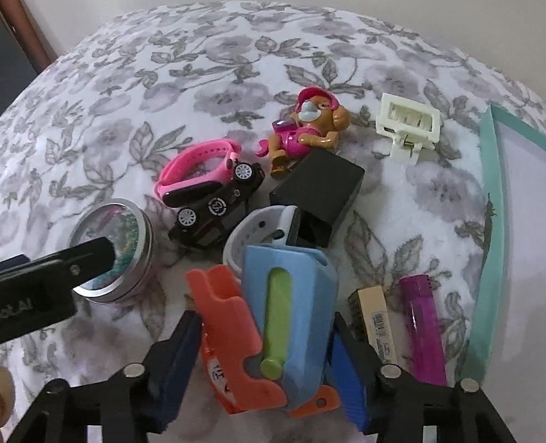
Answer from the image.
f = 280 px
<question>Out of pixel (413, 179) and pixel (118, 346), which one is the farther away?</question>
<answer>pixel (413, 179)</answer>
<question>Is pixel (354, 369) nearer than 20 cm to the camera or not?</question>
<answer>yep</answer>
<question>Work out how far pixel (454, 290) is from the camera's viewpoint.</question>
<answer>15.3 cm</answer>
